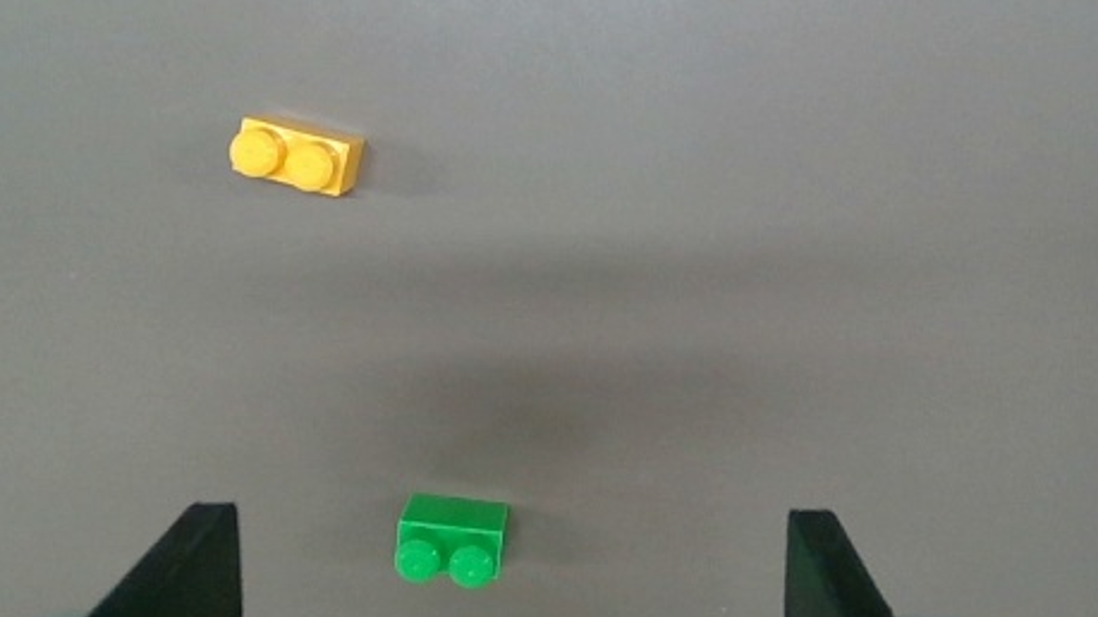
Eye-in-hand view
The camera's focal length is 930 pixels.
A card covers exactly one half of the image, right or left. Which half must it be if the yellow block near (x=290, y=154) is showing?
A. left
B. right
B
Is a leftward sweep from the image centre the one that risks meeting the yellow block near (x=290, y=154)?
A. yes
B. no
A
